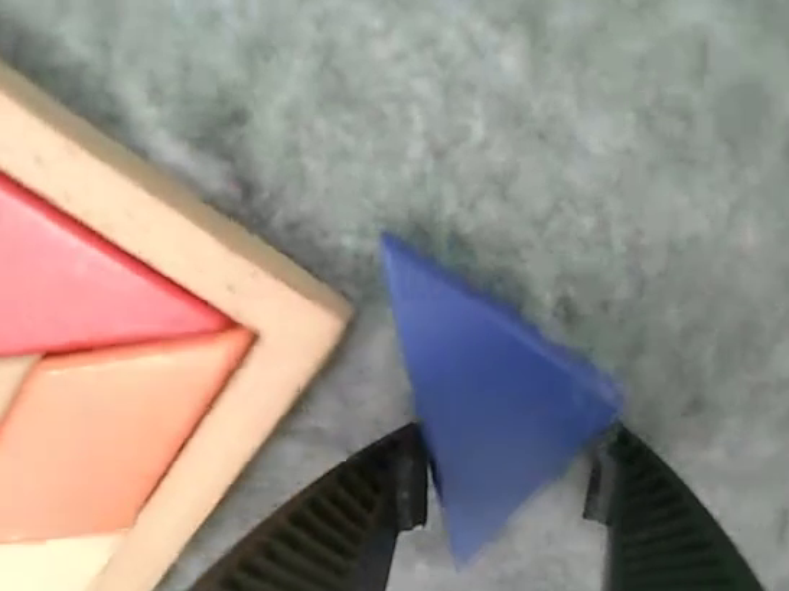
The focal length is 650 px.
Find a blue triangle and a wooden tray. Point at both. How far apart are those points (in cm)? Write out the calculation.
Blue triangle: pixel (491, 381), depth ~ 10.8 cm
Wooden tray: pixel (221, 304), depth ~ 10.0 cm
Offset in the image plane ~ 4.3 cm
Depth offset = 10.8 - 10.0 = 0.8 cm
Total distance = sqrt(offset in the image plane**2 + depth offset**2) = sqrt(4.3**2 + 0.8**2) = 4.4 cm
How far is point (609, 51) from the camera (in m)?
0.091
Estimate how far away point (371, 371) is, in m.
0.114
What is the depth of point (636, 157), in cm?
9.6
